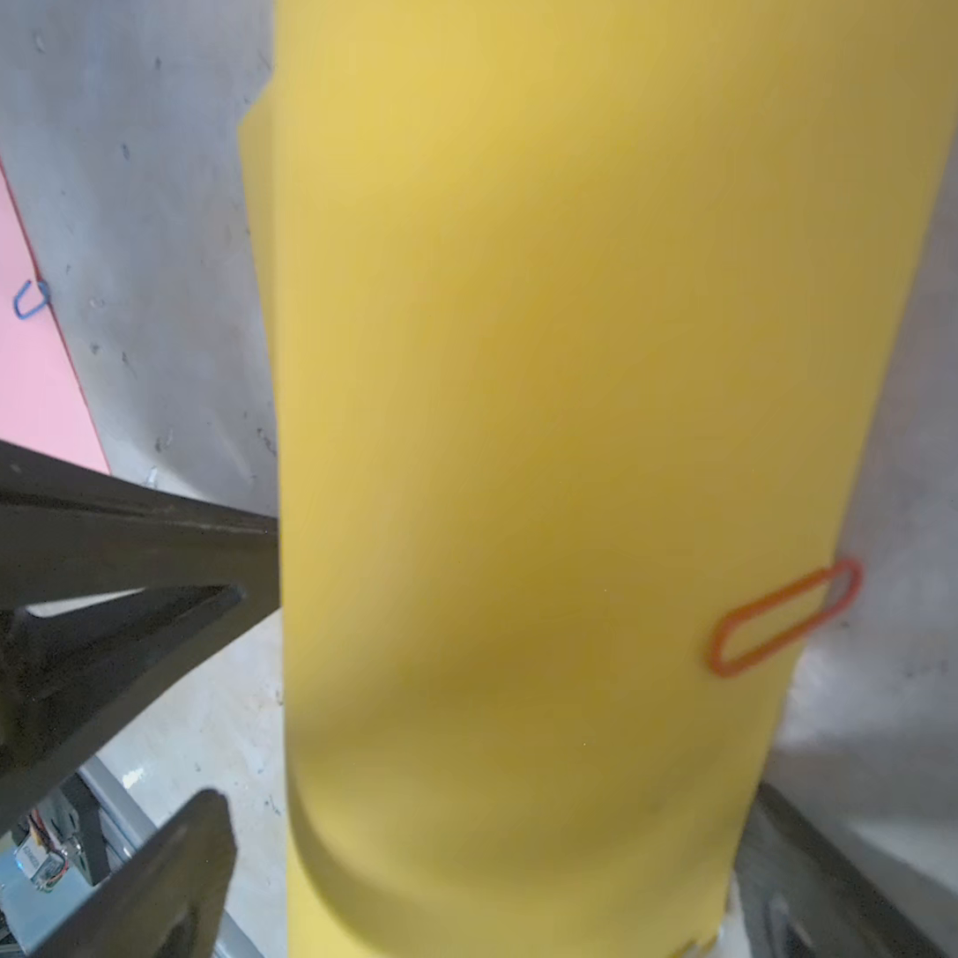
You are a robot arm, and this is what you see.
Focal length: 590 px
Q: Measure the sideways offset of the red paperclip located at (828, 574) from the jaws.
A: 0.044 metres right or so.
